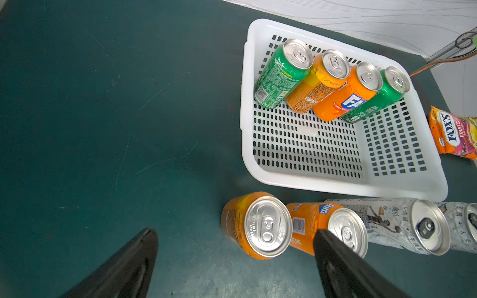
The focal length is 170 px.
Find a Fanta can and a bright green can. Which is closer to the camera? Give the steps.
Fanta can: pixel (328, 216), depth ≈ 19.4 cm
Bright green can: pixel (290, 62), depth ≈ 24.6 cm
Compare the depths: 19.4 < 24.6
Answer: Fanta can
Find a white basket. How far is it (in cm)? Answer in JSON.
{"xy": [375, 157], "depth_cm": 35.0}
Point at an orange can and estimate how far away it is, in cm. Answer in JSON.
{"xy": [363, 83], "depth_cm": 27.6}
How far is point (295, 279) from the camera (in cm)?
26.8
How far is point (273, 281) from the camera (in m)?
0.260
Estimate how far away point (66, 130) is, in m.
0.254
